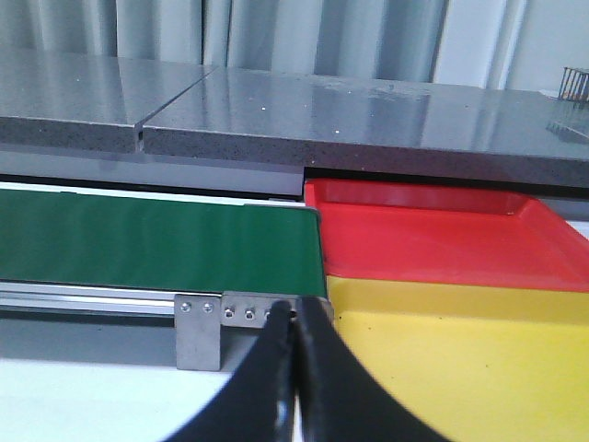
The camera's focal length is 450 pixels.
How far away does the bright yellow tray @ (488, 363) sit from the point where this was shot? -> Approximately 37.2 centimetres.
Distance from the jaw tips to the long glossy green conveyor belt along the approach axis? -> Approx. 24.5 centimetres.
how much do i slide the jaws over and up or down so they're lined up on the bright yellow tray -> Shift 15.5 centimetres right and 17.6 centimetres down.
Left or right of the claw is the long glossy green conveyor belt? -> That's left.
